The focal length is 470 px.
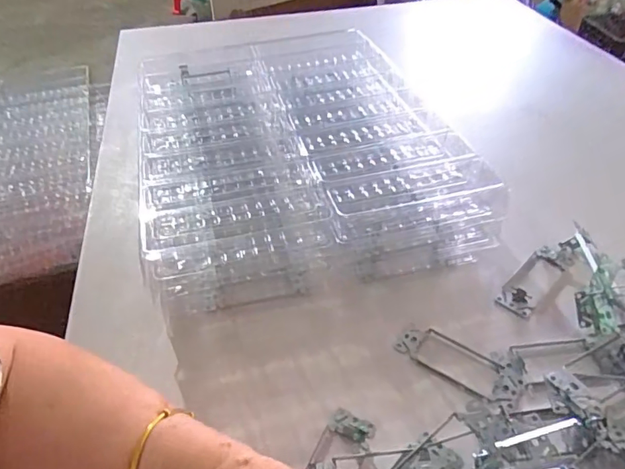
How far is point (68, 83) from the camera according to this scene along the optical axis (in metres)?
0.903

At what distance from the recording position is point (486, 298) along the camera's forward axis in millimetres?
467

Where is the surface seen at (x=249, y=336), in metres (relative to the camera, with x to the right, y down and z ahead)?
(-0.059, 0.096, 0.440)

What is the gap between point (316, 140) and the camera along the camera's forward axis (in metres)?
0.549

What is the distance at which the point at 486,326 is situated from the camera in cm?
44.5

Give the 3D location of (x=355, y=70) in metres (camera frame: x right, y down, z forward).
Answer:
(0.062, -0.233, 0.671)

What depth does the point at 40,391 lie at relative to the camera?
32.1 centimetres

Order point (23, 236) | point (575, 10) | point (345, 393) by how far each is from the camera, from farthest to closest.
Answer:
point (575, 10), point (23, 236), point (345, 393)

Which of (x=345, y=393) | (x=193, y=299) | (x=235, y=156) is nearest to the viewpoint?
(x=345, y=393)

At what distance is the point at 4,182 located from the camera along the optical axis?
28.17 inches

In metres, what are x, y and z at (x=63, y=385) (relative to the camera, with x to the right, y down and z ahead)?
(-0.173, 0.105, 0.323)

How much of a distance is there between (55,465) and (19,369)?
0.071m

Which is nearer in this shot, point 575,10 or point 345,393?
point 345,393

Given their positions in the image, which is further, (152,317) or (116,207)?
(116,207)

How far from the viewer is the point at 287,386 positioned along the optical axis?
0.405 metres

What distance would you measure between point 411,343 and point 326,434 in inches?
4.52

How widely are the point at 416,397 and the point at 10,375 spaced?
310mm

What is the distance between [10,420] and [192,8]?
264.4 cm

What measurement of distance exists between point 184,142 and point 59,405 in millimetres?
342

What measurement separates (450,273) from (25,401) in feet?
1.279

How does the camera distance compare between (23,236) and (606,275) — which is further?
(23,236)

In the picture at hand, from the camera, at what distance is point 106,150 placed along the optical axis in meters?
0.690

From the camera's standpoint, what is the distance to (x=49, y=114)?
86.3 cm
